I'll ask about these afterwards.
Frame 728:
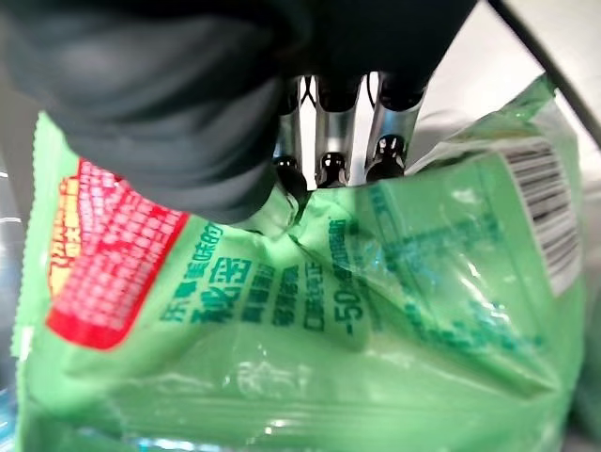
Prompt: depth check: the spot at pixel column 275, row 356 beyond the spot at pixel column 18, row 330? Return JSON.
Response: {"result": false}

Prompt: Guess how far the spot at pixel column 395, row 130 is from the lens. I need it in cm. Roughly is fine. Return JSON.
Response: {"result_cm": 12}

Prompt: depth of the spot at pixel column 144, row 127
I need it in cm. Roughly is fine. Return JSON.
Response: {"result_cm": 5}

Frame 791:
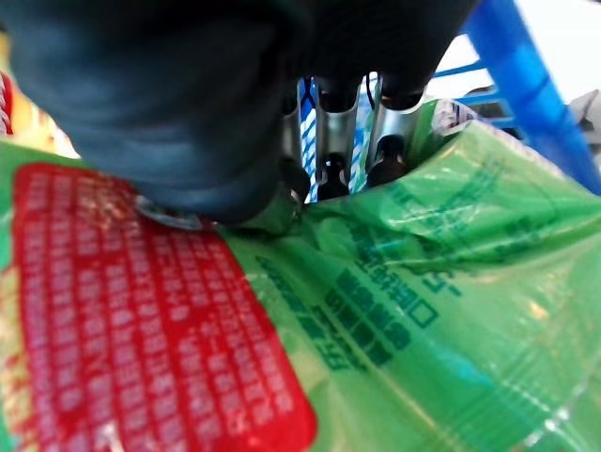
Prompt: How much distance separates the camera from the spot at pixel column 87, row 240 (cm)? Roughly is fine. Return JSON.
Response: {"result_cm": 6}

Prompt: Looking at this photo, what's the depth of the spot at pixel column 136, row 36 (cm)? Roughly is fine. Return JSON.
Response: {"result_cm": 4}

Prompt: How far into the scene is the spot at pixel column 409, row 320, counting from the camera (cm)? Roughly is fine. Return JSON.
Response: {"result_cm": 7}

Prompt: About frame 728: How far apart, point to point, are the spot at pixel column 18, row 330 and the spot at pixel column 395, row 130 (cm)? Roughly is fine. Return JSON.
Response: {"result_cm": 16}

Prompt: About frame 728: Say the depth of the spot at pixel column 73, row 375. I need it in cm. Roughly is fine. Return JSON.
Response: {"result_cm": 7}

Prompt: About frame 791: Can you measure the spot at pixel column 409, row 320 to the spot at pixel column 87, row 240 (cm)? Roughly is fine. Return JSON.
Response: {"result_cm": 7}

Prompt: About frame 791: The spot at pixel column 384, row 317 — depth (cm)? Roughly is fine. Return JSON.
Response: {"result_cm": 7}

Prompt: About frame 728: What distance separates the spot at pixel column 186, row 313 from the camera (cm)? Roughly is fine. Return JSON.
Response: {"result_cm": 8}

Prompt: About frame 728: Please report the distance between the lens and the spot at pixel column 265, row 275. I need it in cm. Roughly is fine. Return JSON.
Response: {"result_cm": 9}

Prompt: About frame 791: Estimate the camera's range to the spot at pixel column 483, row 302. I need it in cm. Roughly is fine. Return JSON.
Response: {"result_cm": 7}

